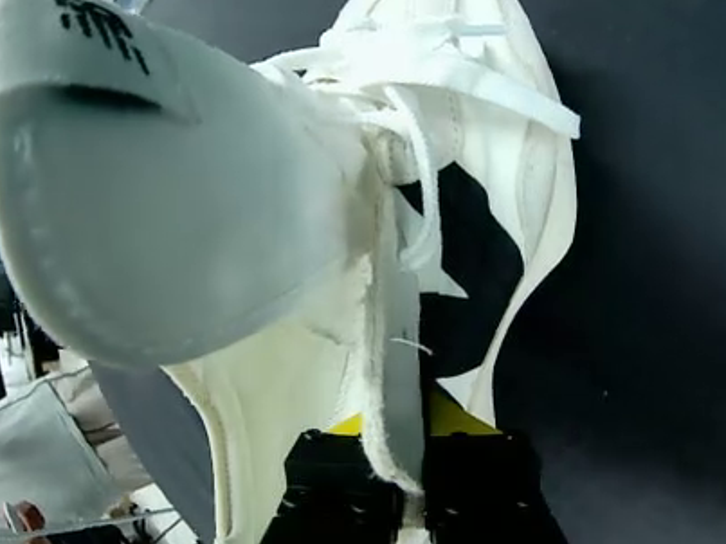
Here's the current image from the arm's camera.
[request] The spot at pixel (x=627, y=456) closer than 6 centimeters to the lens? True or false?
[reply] false
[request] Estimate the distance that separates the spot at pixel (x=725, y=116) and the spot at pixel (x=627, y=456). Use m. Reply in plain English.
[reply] The spot at pixel (x=725, y=116) and the spot at pixel (x=627, y=456) are 0.20 meters apart.
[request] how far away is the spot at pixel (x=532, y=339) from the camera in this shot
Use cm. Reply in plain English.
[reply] The spot at pixel (x=532, y=339) appears at a camera distance of 18 centimeters.
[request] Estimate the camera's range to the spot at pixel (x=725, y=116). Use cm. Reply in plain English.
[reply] In this image, the depth of the spot at pixel (x=725, y=116) is roughly 12 centimeters.
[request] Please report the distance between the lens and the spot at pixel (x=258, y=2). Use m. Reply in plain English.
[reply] The spot at pixel (x=258, y=2) sits 0.30 meters from the camera.
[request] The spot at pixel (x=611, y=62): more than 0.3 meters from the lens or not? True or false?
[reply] false
